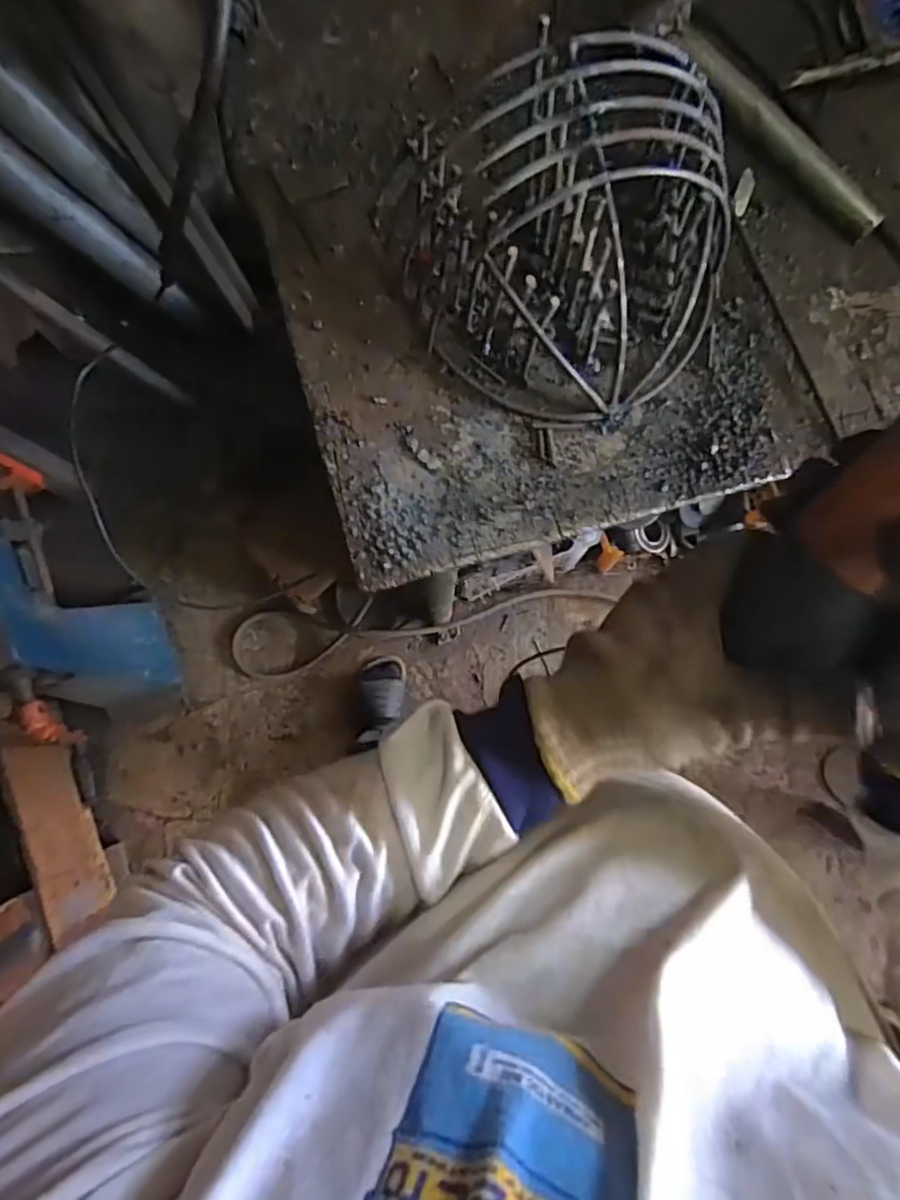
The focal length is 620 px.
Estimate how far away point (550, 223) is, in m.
0.34
